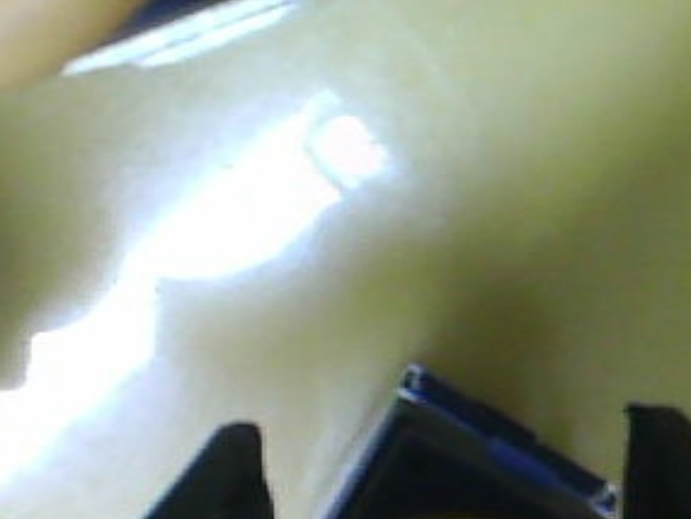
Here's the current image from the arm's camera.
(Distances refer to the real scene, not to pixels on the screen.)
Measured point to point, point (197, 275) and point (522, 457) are 0.051 meters apart.
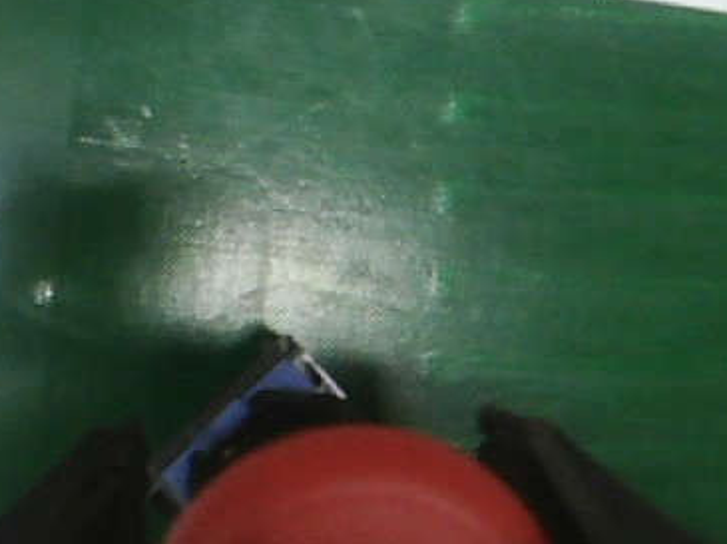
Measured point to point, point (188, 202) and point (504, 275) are 0.055 meters apart.
